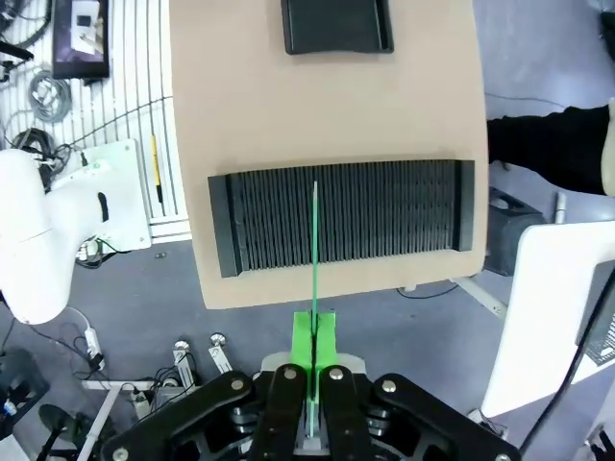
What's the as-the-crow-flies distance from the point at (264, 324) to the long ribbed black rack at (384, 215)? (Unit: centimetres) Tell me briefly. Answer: It comes to 119.8 cm.
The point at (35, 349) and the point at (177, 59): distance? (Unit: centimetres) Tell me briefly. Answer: Just about 204.8 cm.
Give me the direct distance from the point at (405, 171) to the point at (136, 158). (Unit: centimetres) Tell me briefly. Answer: Roughly 55.9 cm in a straight line.
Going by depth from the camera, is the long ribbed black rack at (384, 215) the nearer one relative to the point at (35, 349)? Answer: yes
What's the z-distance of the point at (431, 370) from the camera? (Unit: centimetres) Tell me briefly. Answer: Roughly 187.1 cm from the viewpoint.
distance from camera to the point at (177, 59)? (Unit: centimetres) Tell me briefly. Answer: 52.2 cm, roughly.
